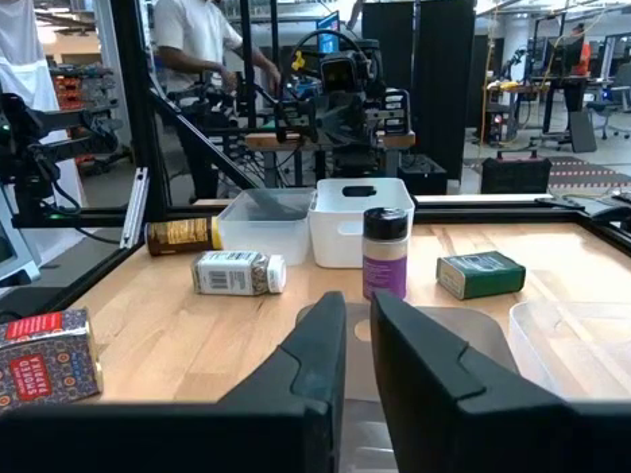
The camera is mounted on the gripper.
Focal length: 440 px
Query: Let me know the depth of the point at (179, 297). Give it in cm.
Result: 52.1
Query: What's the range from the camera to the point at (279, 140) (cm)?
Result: 61.2
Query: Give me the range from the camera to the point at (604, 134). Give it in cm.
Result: 489.6
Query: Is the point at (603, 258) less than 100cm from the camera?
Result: Yes
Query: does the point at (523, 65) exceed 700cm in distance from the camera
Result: No
